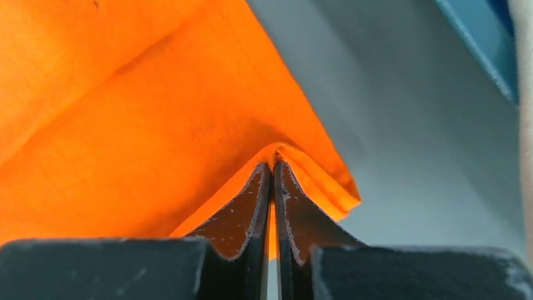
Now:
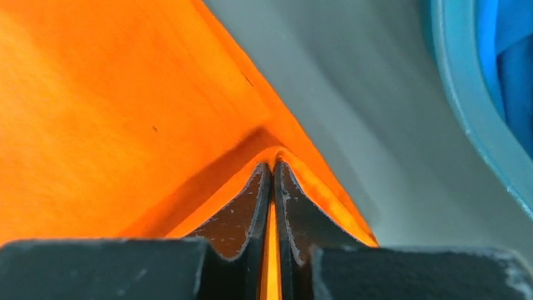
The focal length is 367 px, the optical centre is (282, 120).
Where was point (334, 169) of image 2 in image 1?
[287, 59]
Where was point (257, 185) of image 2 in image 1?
on the gripper
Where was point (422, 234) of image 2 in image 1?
[385, 142]
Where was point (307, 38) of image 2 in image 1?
out of view
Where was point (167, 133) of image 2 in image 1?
[108, 6]
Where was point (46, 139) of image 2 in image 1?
out of view
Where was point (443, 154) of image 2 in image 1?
[407, 50]
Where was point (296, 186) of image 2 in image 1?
on the gripper
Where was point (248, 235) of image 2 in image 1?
on the gripper
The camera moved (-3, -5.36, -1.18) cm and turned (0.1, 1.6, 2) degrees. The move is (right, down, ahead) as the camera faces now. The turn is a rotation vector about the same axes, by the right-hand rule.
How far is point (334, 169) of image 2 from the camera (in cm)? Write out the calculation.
Match in image 1: (287, 59)
Lens distortion: small
Corrected for the turn = (287, 59) rotated by (-0.1, -1.6, -2) degrees = (275, 60)
Shift in y = 60 - 169 = -109 px
Pixels from centre = 60 - 120 = -60 px
Depth = (focal length × move down - pixels from centre × move ahead) / shift = (367 × (-5.36) - (-60) × (-1.18)) / (-109) = (-1967.12 - 70.8) / (-109) = -2037.92 / (-109) = 18.7 cm
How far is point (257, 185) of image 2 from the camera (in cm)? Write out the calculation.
Match in image 1: it moves with the camera, so can't triangulate
Estimated depth ≈ 11.4 cm
